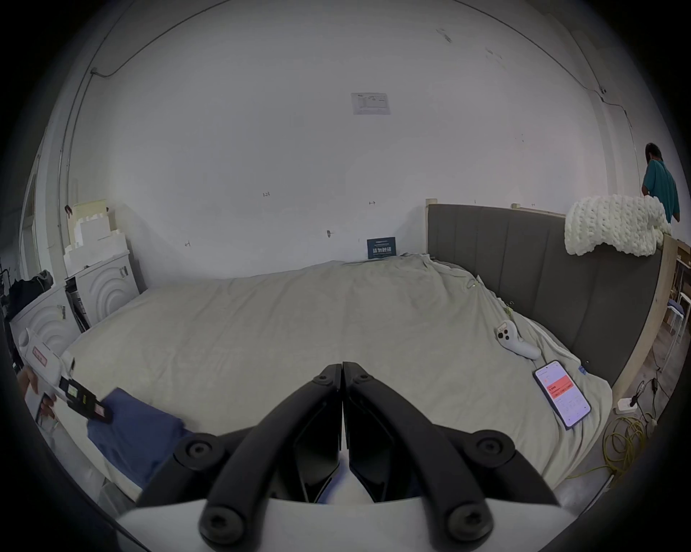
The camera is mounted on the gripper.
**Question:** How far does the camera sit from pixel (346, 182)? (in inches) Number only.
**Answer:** 43.1

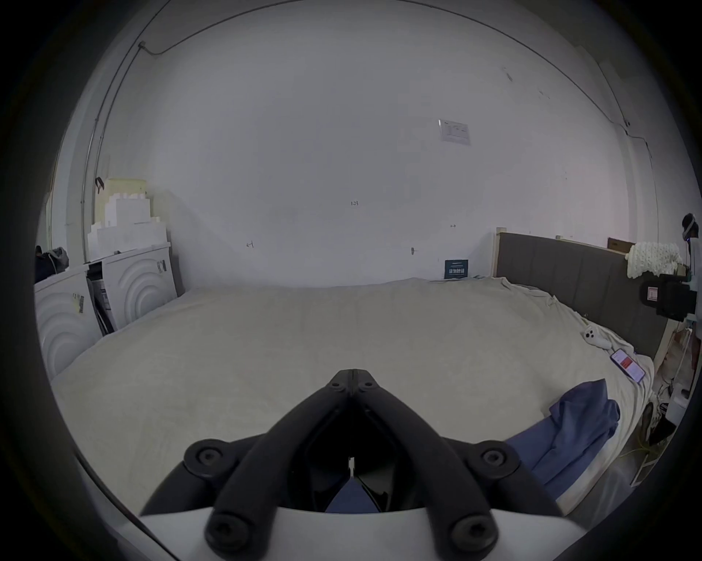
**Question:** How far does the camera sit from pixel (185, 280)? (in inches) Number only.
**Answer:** 46.9

